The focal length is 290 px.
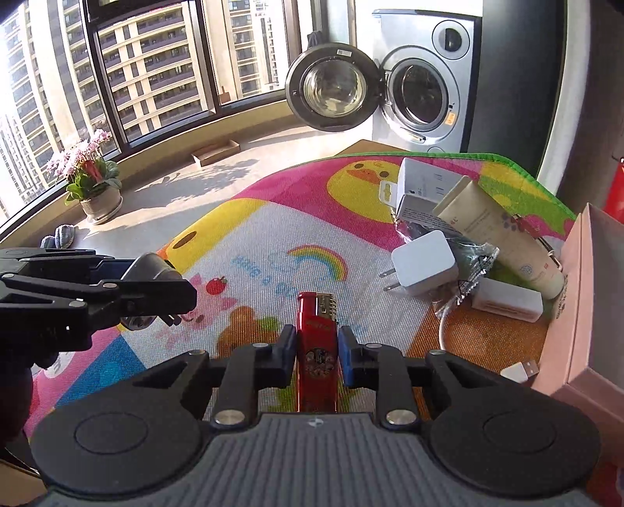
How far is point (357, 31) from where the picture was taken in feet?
4.154

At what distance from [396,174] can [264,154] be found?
1507 millimetres

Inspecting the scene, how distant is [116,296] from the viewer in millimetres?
109

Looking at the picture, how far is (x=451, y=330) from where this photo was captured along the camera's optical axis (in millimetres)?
191

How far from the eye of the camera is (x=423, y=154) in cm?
36.6

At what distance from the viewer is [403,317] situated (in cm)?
20.3

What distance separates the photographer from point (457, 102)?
1.016 meters

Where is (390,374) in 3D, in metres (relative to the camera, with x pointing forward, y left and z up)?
(0.077, -0.021, -0.032)

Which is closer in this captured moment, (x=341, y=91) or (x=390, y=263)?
(x=390, y=263)

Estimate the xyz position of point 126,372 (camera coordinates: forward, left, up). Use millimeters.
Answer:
(177, 147, -84)

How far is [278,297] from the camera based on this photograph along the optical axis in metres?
0.219

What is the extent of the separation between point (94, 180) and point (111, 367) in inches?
62.49

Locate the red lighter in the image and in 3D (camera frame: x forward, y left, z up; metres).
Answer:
(317, 343), at (0.119, 0.000, -0.034)

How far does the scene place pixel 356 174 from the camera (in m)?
0.338

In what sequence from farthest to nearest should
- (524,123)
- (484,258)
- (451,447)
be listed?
(524,123) > (484,258) > (451,447)

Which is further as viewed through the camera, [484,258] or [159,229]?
[159,229]

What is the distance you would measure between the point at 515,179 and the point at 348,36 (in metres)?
1.628

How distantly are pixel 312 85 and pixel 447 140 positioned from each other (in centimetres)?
73.9
